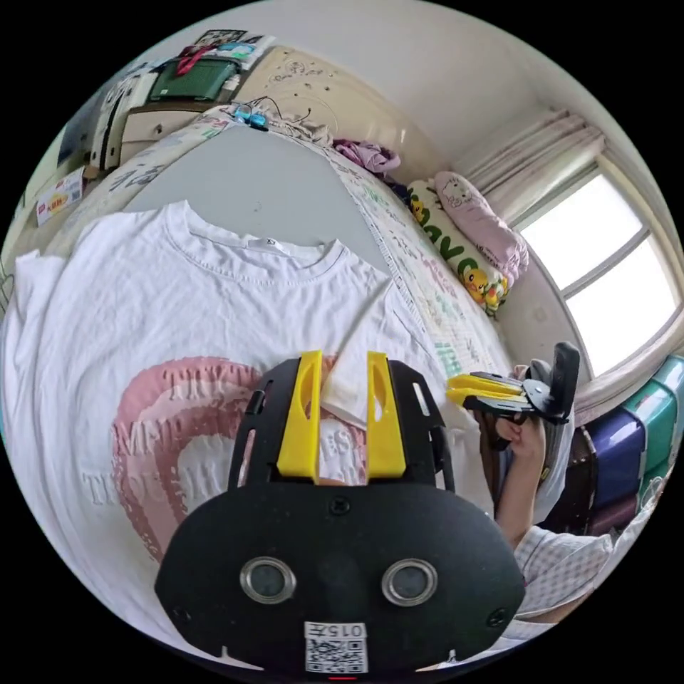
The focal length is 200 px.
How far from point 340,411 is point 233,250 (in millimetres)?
215

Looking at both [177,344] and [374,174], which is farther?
[374,174]

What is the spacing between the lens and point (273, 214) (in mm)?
273

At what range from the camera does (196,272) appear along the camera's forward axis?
0.517 ft

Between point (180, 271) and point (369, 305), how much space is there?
24.8 centimetres

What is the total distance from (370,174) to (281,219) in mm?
1368

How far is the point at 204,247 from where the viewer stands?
17.3cm

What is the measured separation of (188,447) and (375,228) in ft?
2.038

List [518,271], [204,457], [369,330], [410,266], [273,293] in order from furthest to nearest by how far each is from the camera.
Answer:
[518,271], [410,266], [369,330], [273,293], [204,457]

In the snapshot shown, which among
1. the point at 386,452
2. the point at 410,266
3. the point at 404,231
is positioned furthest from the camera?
the point at 404,231

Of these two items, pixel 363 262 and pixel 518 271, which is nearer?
pixel 363 262

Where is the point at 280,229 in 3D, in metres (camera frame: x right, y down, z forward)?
(-0.099, -0.180, 0.264)

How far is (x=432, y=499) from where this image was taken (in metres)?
0.045

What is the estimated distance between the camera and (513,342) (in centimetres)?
130.1

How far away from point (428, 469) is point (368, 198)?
954mm

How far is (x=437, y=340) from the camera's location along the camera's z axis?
1.342ft

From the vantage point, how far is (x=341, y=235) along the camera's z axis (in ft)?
1.204

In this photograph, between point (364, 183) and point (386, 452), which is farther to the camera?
point (364, 183)

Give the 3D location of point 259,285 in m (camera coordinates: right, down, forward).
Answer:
(-0.093, -0.068, 0.198)

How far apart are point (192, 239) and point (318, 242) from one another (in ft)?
0.647

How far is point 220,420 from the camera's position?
128 millimetres

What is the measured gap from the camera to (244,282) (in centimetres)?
18.8

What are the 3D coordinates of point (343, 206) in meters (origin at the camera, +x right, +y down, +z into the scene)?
(-0.004, -0.377, 0.458)
